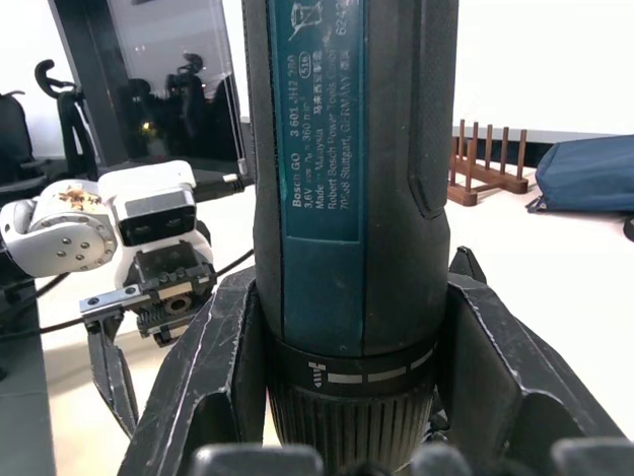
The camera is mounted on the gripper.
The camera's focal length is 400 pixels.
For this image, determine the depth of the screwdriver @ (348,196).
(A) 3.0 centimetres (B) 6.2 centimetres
B
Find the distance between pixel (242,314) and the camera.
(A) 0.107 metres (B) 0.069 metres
B
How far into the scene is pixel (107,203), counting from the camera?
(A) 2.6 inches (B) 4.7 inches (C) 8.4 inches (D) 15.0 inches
C
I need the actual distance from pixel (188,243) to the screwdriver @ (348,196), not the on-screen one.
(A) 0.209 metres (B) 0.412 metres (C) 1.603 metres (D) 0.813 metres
A
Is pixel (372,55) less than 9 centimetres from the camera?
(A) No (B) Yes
B
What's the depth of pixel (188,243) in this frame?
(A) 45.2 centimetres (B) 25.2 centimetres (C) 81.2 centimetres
B
